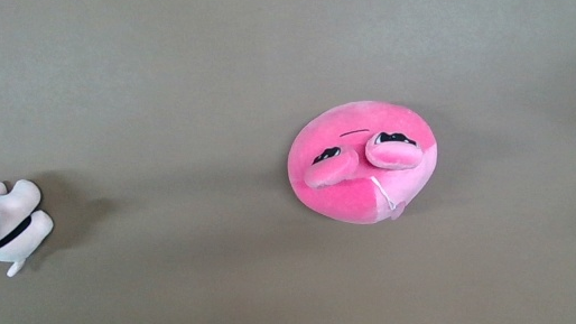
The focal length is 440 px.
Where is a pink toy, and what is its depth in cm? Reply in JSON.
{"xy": [362, 158], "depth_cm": 47.6}
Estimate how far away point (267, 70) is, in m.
0.607
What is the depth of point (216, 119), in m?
0.624
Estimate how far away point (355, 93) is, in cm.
60.8
